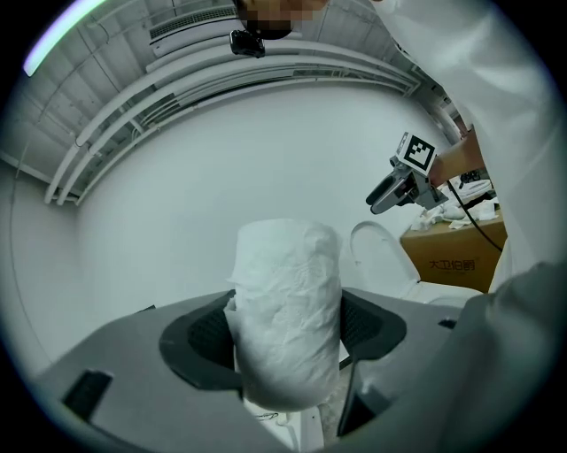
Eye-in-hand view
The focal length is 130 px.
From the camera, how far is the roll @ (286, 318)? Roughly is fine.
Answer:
~6 centimeters.
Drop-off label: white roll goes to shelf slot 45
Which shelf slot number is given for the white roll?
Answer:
Slot 45
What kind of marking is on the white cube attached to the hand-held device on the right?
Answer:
A black and white square code pattern
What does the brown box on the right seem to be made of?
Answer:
It seems to be made of cardboard.
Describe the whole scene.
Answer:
A gripper holds a white, wrinkled roll close to the camera, in a room with a plain pale wall and exposed pipes along the ceiling. On the right, a person in white holds another gripper-like device. Behind it are an open white lid and a brown box with items on top.
